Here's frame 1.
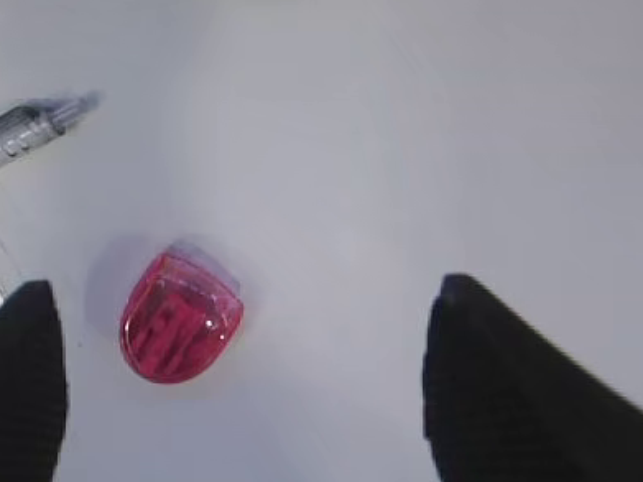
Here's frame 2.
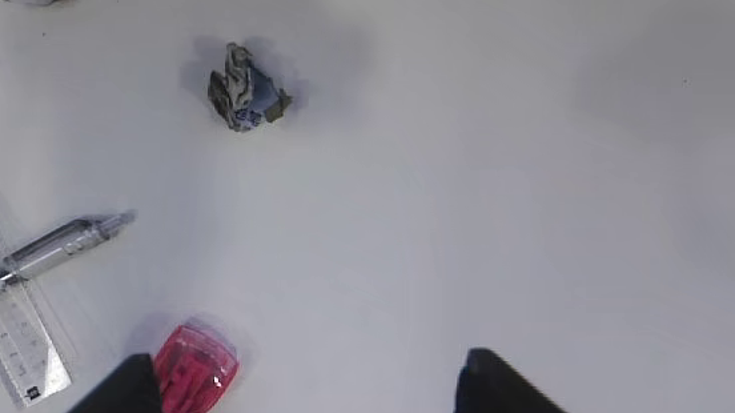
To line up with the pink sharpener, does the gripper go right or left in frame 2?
left
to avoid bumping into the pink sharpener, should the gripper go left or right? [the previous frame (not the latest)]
right
